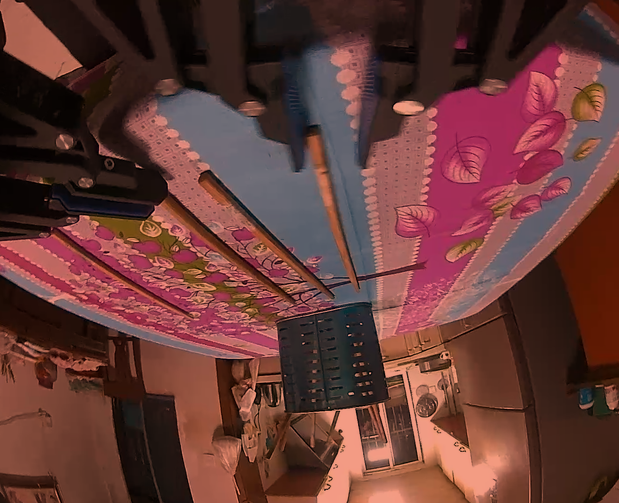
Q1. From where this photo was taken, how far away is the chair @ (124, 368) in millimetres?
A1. 1605

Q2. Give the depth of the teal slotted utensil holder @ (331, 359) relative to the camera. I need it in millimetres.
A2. 356

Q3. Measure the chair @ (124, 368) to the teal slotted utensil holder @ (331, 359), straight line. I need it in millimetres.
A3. 1998

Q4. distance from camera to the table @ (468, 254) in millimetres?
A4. 279

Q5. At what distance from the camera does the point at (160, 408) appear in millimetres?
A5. 1544

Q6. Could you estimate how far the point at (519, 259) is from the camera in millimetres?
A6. 335

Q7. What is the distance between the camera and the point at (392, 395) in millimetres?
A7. 3290

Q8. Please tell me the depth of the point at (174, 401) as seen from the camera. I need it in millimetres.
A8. 1517

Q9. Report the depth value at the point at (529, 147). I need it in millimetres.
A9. 133

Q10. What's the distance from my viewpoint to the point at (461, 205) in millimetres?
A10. 189

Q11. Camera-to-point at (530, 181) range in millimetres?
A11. 166

